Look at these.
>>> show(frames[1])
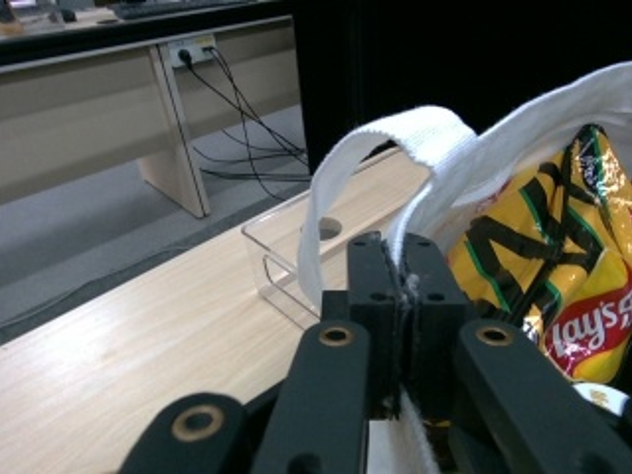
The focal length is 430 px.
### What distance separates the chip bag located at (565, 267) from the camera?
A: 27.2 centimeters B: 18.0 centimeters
B

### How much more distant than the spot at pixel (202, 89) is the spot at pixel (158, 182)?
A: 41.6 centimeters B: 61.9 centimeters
A

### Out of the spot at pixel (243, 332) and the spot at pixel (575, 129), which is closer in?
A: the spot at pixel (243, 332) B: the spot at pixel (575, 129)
B

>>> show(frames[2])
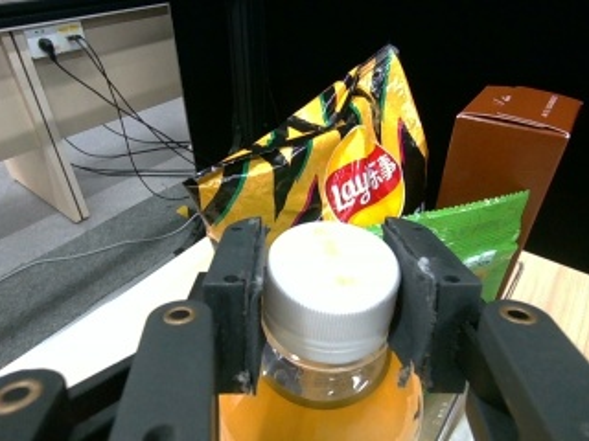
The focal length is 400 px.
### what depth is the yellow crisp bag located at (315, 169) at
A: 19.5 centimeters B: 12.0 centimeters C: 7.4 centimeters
A

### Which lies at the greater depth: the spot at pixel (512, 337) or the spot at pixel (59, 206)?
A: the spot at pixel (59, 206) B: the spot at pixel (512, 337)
A

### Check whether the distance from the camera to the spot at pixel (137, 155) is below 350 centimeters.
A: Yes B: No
A

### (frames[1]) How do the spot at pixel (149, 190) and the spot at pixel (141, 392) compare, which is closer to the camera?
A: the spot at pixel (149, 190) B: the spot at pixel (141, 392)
B

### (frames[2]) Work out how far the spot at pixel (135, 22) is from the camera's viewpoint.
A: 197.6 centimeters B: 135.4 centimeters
B

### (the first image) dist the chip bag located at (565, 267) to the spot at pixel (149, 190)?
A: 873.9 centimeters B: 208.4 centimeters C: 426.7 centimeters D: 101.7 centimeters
B

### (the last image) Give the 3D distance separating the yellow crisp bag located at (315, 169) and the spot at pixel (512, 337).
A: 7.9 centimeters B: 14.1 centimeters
B

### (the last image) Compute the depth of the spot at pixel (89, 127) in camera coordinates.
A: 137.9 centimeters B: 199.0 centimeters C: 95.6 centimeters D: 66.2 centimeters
A

